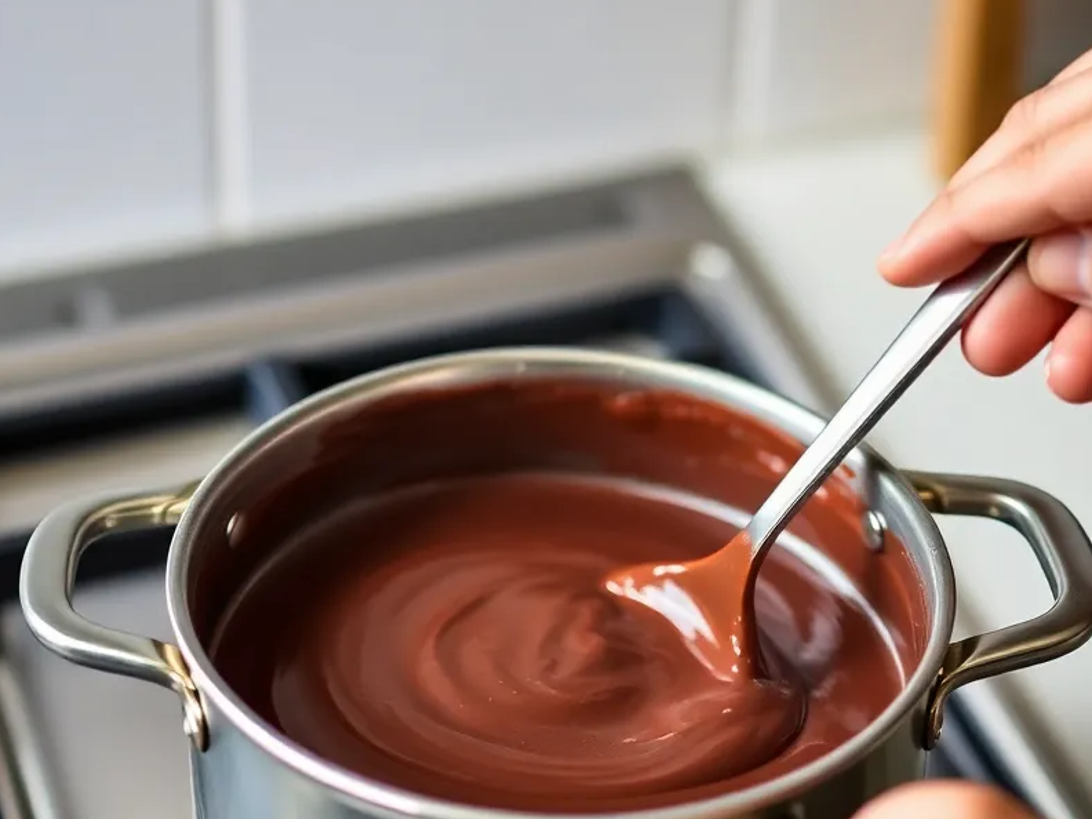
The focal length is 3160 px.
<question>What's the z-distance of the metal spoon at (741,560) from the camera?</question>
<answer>75.6 cm</answer>
